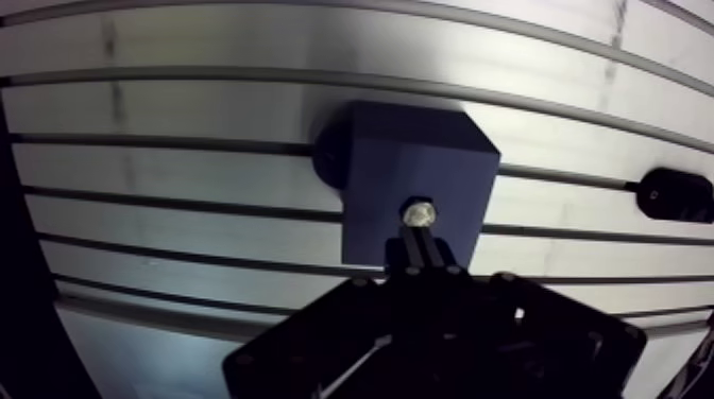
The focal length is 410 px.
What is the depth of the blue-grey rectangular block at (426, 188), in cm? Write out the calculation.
Physical size ≈ 7.4 cm
Edge pixels: (347, 181), (489, 194)
Size in pixels = sqrt((489 - 347)^2 + (194 - 181)^2) = 143 px
Depth = focal length * physical size / size in pixels = 410 * 7.4 / 143 = 21.2 cm
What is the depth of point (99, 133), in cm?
26.0
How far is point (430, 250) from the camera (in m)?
0.153
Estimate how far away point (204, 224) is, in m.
0.298
